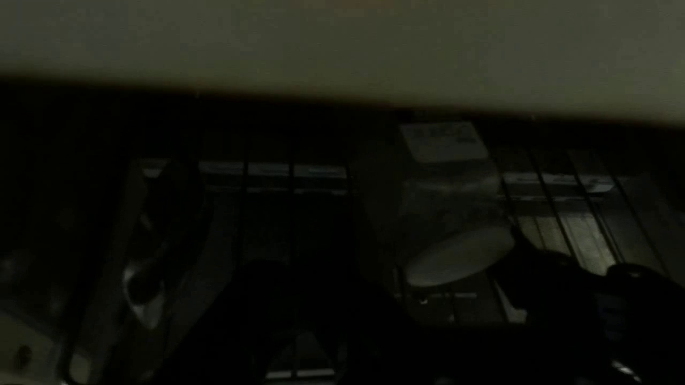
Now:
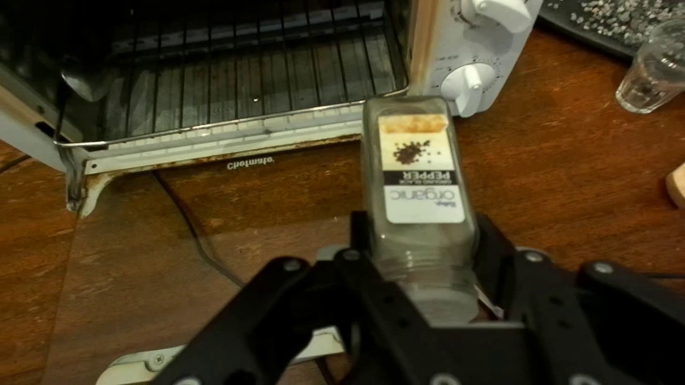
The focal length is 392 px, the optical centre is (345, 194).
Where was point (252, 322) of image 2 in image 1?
on the gripper
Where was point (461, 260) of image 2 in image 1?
moved
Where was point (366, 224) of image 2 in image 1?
on the gripper
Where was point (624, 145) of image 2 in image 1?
out of view
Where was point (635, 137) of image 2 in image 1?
out of view
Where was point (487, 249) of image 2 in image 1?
on the gripper
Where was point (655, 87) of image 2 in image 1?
out of view
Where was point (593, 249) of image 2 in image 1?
out of view
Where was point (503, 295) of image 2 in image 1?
on the gripper
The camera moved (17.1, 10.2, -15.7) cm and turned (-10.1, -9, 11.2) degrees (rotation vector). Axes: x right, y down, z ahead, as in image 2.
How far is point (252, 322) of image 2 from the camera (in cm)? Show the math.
In image 1: it moves with the camera, so can't triangulate
Depth ≈ 9.3 cm
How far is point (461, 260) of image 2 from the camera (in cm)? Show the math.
In image 1: it moved, so can't triangulate
Depth ≈ 14.8 cm
